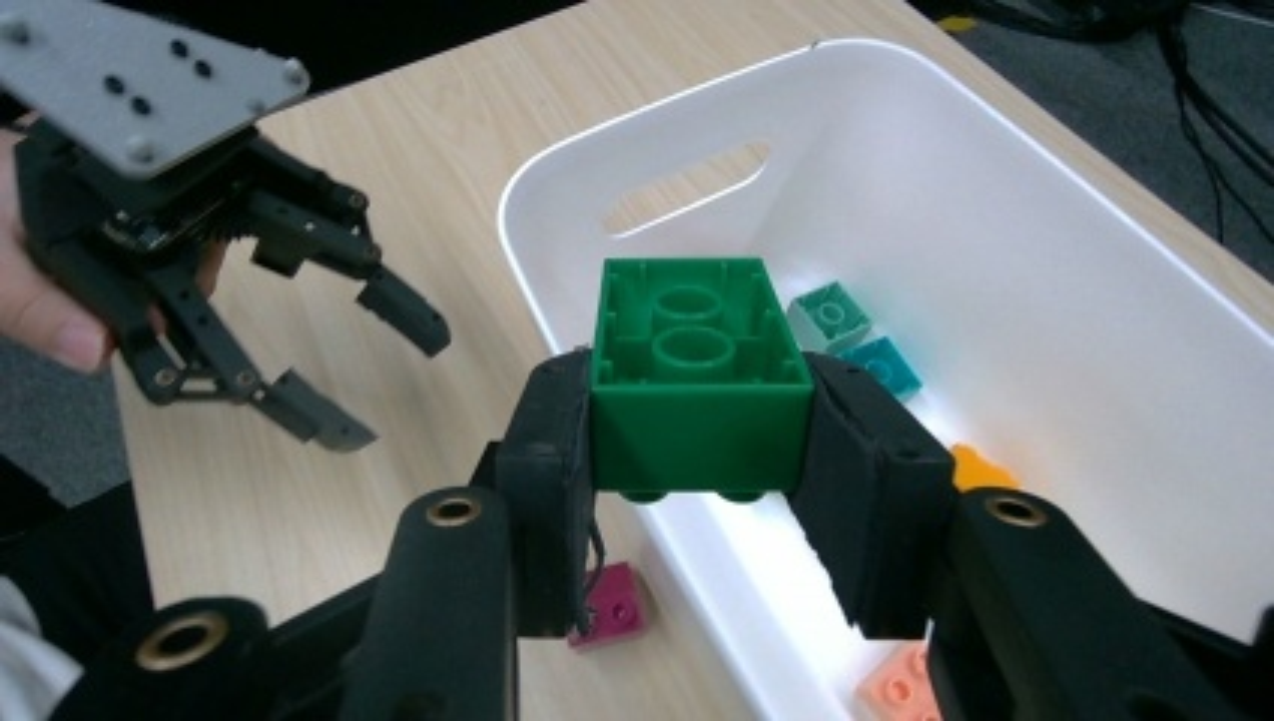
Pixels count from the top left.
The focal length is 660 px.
To drag the white plastic bin located at (x=1053, y=226) away from the centre of the photo, which way should it be pulled, right or left? Answer in JSON.
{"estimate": "right"}
If the image is split into two equal columns numbered 0 and 1 from the left, which holds the white plastic bin located at (x=1053, y=226), column 1 or column 0? Answer in JSON.
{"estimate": "column 1"}
